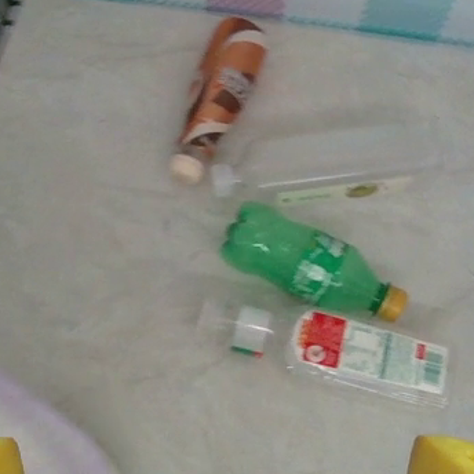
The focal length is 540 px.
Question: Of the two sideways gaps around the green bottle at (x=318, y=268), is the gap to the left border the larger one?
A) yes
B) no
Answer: A

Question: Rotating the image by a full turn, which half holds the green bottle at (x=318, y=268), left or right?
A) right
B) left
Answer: A

